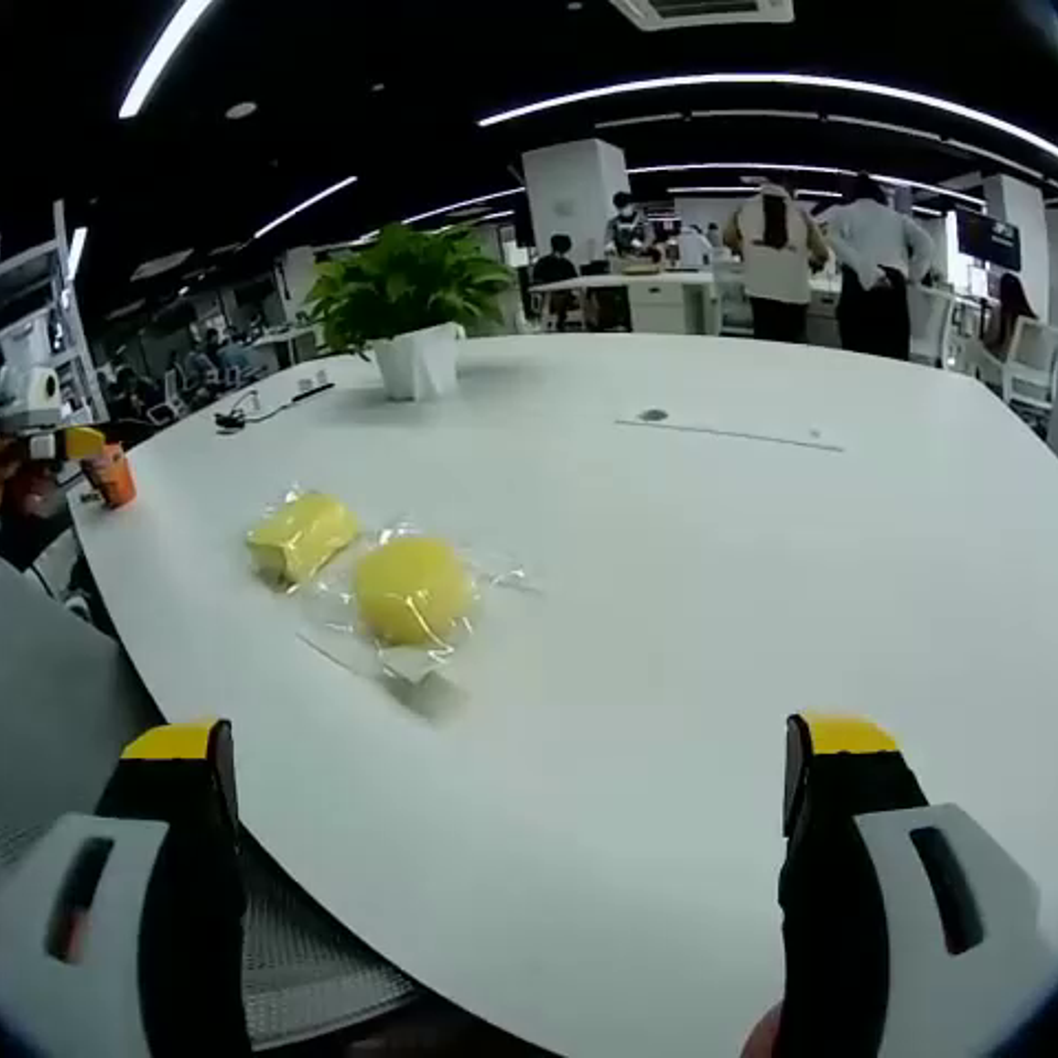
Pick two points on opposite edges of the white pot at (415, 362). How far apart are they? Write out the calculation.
Real size ≈ 14.8 cm
Edges: (381, 377), (458, 355)
Size in pixels = √((458 - 381)² + (377 - 355)²) = 80 px
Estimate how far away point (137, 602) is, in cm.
38.9
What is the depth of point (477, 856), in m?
0.17
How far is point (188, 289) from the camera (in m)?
4.71
